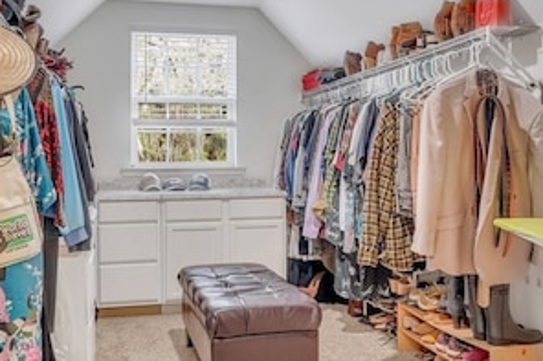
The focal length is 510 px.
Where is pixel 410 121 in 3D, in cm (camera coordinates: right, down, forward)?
(70, -30, 270)

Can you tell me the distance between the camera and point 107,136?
436cm

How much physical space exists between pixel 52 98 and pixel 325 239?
2.22m

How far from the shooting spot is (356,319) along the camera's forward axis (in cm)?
380

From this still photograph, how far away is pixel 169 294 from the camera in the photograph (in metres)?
3.91

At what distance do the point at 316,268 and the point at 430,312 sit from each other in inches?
57.0

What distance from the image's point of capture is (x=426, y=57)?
2.97 m

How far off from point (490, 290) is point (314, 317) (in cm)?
83

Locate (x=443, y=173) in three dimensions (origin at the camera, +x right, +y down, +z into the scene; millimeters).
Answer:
(777, -35, 2429)

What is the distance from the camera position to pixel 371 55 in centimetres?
364

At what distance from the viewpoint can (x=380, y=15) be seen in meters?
3.47

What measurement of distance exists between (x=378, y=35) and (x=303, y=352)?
2298 millimetres

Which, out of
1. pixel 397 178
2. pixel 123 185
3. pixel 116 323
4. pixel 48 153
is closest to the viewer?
pixel 48 153

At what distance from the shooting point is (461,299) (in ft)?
8.68

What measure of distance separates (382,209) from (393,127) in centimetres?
47

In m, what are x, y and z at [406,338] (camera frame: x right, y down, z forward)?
(0.79, 0.94, 3.15)

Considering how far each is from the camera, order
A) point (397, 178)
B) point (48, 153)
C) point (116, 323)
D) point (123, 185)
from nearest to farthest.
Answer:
1. point (48, 153)
2. point (397, 178)
3. point (116, 323)
4. point (123, 185)

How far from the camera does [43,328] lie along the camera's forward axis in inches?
78.1

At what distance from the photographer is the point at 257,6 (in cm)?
462

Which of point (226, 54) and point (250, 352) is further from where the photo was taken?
point (226, 54)

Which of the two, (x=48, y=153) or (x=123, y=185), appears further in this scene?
(x=123, y=185)

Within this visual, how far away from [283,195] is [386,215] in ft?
4.79

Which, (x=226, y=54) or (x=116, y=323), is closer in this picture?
(x=116, y=323)
